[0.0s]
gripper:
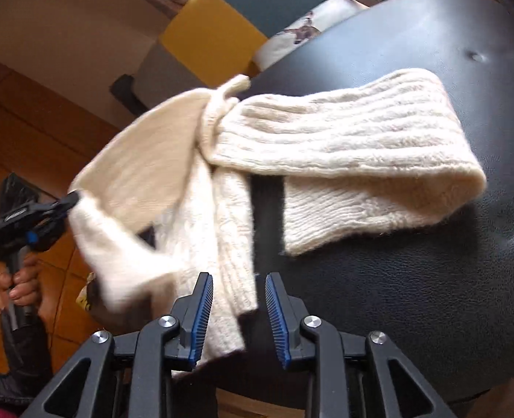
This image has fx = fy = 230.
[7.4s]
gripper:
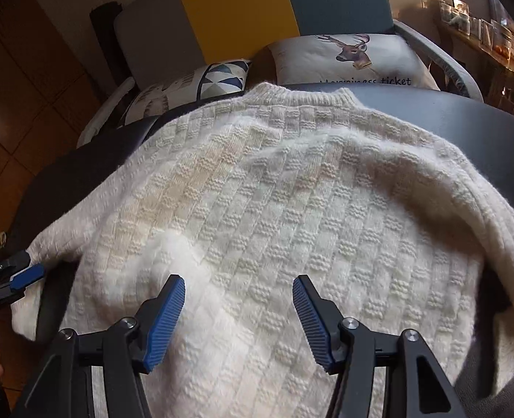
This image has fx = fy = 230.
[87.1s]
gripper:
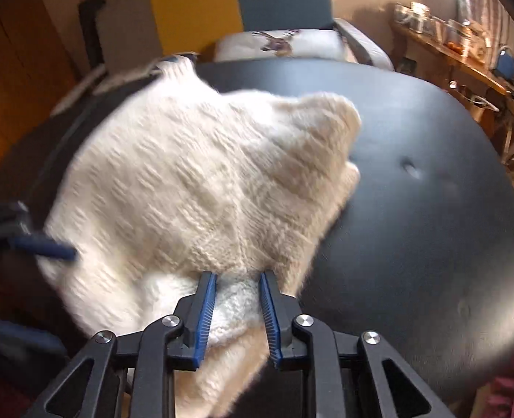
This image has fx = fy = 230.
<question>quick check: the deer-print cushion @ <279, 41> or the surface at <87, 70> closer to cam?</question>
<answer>The deer-print cushion @ <279, 41>.</answer>
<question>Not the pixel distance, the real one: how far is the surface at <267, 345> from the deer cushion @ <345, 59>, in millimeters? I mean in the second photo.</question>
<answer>Approx. 668 mm.</answer>
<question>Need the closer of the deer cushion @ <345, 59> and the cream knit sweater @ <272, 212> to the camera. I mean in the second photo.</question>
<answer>The cream knit sweater.</answer>
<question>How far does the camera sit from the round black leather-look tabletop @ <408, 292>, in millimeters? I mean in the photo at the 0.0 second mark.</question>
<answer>Approx. 119 mm.</answer>
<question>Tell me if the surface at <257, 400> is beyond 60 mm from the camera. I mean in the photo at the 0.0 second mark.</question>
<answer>Yes.</answer>
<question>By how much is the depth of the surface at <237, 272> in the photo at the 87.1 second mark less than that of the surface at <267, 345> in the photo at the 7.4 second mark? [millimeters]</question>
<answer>38 mm.</answer>
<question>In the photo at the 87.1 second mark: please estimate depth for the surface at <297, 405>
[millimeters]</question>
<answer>Approx. 99 mm.</answer>
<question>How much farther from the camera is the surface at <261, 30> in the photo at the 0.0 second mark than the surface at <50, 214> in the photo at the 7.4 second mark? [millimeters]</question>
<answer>366 mm.</answer>
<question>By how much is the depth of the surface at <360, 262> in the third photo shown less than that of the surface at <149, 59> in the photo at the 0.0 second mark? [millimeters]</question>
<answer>749 mm.</answer>
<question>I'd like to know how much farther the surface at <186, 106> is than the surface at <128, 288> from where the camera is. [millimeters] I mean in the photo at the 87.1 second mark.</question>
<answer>Approx. 46 mm.</answer>
